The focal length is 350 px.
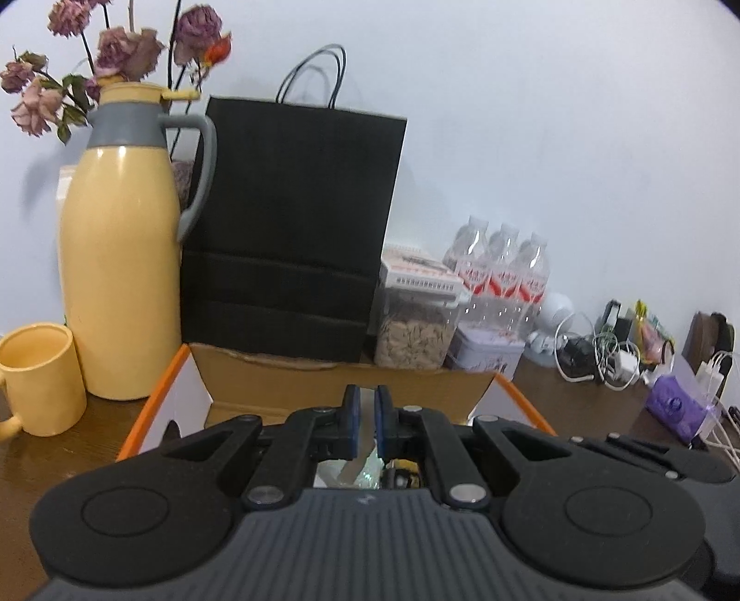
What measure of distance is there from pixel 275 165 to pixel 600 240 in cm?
63.1

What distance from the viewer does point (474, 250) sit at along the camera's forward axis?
0.528 m

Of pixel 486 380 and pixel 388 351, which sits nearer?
pixel 486 380

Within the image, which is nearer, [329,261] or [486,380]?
[486,380]

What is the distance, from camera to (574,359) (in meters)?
0.593

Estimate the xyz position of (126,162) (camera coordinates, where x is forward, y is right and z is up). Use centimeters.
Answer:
(23.2, -21.6, 13.1)

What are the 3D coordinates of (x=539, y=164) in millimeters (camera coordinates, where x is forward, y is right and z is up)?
(520, 304, 255)

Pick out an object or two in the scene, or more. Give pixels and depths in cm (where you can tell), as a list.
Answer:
- yellow thermos jug (120, 259): 24.9 cm
- yellow mug (42, 379)
- open cardboard box (324, 384): 32.9 cm
- black paper bag (296, 231): 40.7 cm
- purple tissue pack (675, 407)

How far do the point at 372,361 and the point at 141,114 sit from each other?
41.5 cm

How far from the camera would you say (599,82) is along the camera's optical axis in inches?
18.31

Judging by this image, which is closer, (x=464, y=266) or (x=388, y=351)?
(x=388, y=351)

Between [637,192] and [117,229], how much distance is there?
0.899m

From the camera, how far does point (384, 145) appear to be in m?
0.374

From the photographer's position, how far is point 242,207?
0.391 m

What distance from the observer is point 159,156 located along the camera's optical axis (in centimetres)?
26.0

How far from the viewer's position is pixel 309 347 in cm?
45.0

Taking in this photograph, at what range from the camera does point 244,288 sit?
1.376 feet

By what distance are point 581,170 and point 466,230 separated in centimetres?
28.7
